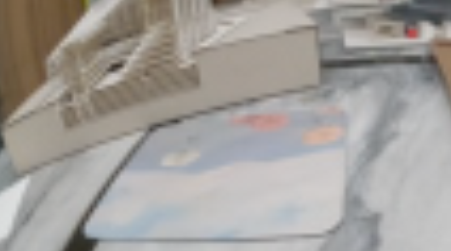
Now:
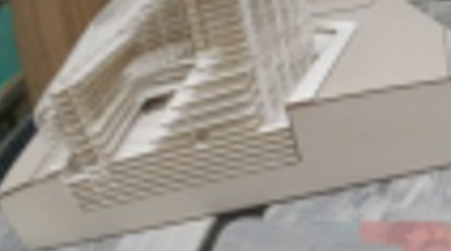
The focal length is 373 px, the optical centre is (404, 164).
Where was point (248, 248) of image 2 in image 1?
[166, 136]
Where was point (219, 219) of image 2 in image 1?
[150, 128]
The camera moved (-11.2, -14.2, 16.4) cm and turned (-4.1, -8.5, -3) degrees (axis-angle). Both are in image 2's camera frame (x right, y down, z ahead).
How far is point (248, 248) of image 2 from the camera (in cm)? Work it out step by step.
In image 1: (166, 136)
Lens distortion: too large to triangulate
Depth: about 26.2 cm
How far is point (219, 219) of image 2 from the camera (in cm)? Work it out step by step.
In image 1: (150, 128)
Lens distortion: too large to triangulate
Depth: about 29.3 cm
